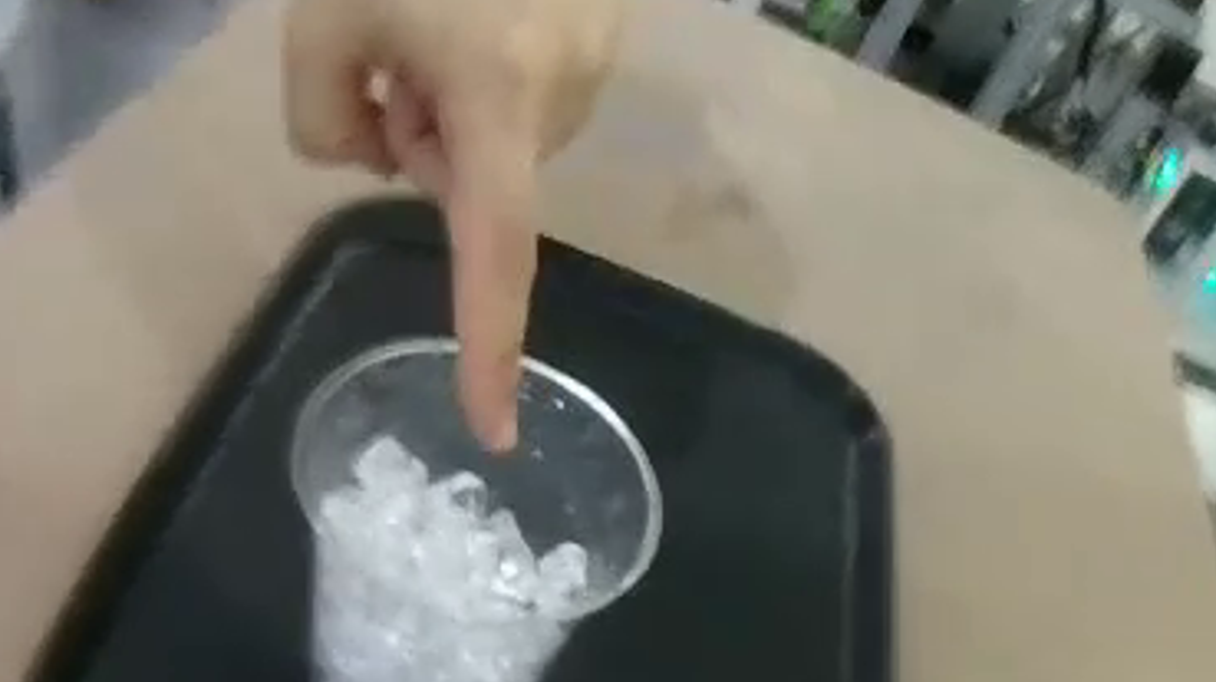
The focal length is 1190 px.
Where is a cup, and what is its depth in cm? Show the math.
Position in the image: (479, 518)
Edges: (315, 673), (568, 378)
Span in pixels = √((568 − 315)² + (673 − 378)²) = 389 px
Actual span ≈ 10.8 cm
Distance = focal length × actual span / span in pixels = 1190 × 10.8 / 389 = 33.0 cm
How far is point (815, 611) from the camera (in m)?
0.450
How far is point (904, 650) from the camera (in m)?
0.457
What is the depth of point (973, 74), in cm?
269.5
